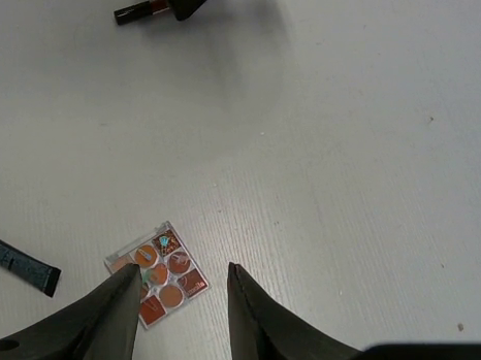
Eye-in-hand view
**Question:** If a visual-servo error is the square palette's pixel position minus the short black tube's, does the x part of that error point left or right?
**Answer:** right

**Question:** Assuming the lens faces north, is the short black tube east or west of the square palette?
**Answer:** west

